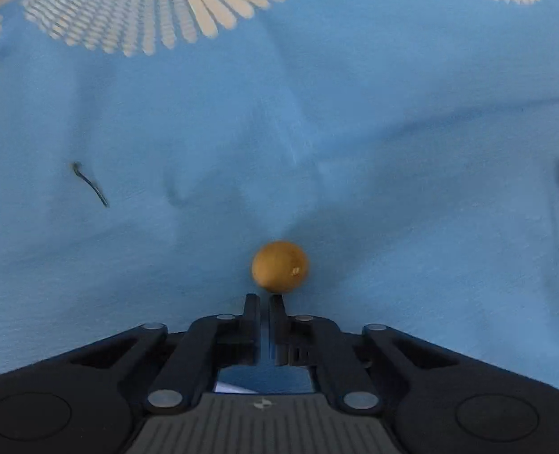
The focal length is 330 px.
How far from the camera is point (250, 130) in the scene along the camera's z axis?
0.549ft

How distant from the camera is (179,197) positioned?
0.533 feet

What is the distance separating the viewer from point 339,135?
0.551 ft

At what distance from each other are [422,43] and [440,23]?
3.1 centimetres

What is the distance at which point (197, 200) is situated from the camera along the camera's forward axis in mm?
163

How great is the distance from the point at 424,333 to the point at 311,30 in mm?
182

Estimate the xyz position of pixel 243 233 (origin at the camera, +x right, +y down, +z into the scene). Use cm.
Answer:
(-1.7, 0.3, 16.1)

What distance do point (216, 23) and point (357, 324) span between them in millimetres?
189

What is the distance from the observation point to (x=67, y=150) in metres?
0.164

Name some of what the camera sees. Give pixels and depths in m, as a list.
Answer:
- blue cloth (320, 146): 0.167 m
- small dark stem (93, 186): 0.162 m
- tan longan (279, 266): 0.144 m

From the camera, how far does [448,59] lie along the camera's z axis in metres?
0.176

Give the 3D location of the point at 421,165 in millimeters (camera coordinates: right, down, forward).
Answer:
(76, -33, 166)

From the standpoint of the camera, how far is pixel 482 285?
0.155 meters

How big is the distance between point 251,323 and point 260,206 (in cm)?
6.8

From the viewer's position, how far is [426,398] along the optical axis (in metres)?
0.058
